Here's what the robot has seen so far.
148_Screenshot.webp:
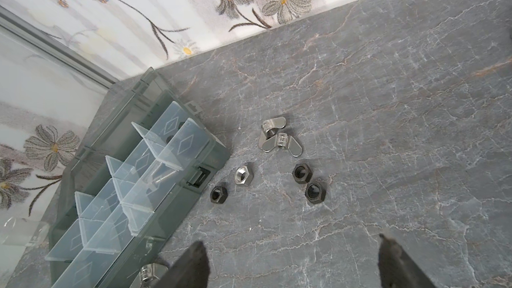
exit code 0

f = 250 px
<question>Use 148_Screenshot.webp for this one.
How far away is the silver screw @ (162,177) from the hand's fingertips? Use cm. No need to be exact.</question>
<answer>35 cm</answer>
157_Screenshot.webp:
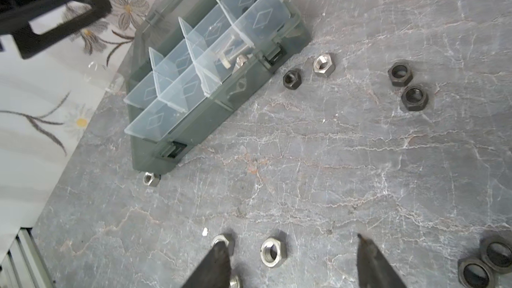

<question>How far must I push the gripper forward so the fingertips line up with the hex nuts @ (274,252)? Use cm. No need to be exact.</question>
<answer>11 cm</answer>
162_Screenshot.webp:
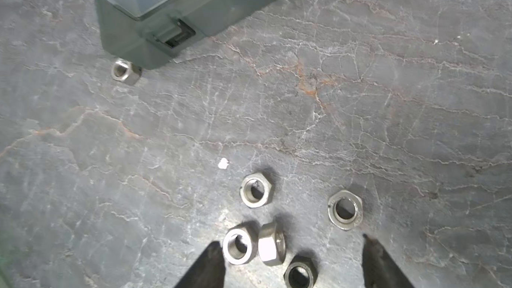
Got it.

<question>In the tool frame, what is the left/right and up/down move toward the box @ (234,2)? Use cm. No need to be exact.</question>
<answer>left 5 cm, up 7 cm</answer>
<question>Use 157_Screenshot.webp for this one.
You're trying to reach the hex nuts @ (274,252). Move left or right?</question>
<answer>left</answer>
